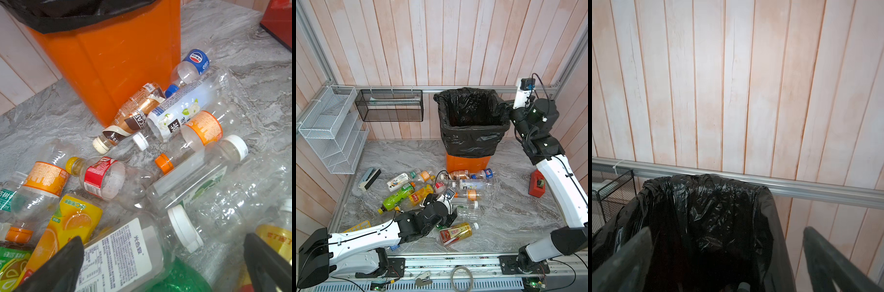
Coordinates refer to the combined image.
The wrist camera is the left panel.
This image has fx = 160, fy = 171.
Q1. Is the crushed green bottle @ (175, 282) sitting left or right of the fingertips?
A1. Right

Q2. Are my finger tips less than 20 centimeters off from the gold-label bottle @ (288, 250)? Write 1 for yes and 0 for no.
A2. 1

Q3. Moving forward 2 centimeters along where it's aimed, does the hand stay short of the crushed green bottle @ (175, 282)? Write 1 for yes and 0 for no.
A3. 1

